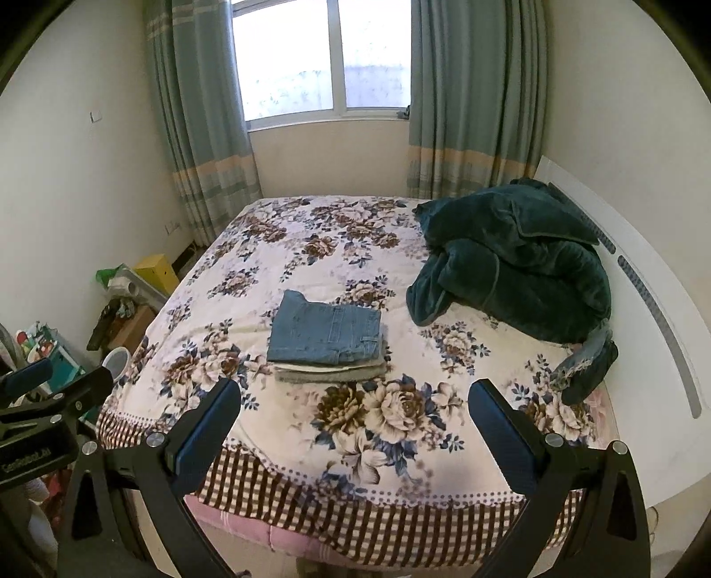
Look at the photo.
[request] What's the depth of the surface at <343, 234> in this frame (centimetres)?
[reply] ~130.6 cm
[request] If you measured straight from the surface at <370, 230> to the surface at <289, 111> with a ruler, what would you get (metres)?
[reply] ~1.167 m
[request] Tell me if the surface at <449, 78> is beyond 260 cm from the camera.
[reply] Nope
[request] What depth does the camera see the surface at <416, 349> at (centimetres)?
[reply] ~83.5 cm
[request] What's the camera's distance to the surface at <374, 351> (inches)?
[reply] ~26.9 in
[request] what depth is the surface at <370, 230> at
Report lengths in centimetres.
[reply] ~131.9 cm
